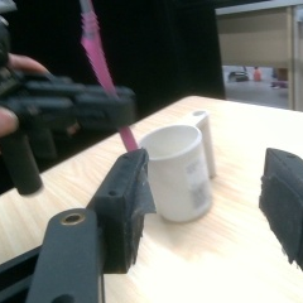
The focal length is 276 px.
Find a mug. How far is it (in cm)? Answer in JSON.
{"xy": [181, 171], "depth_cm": 28.7}
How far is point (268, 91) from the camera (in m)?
2.256
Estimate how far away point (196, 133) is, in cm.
31.3
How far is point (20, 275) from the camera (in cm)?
6.2
